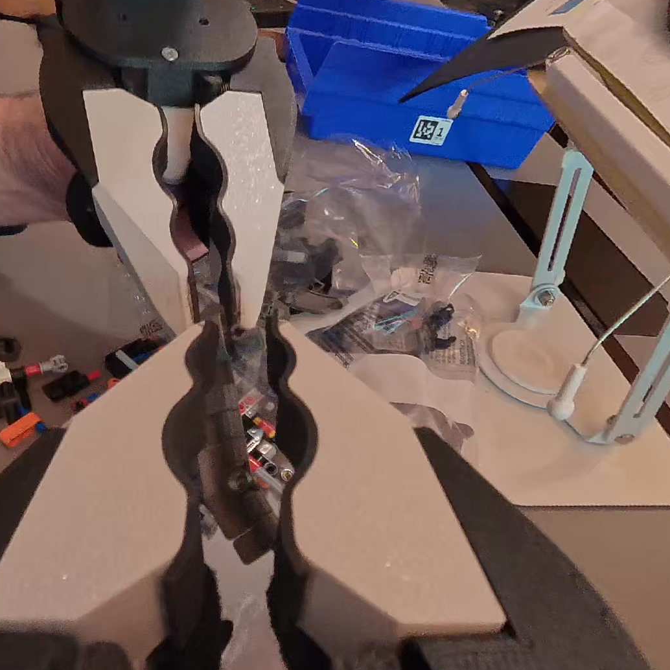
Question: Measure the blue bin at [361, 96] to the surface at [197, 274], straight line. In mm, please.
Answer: 372 mm.

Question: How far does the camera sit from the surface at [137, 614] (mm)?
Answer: 61 mm.

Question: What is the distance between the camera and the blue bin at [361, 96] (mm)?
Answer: 590 mm.

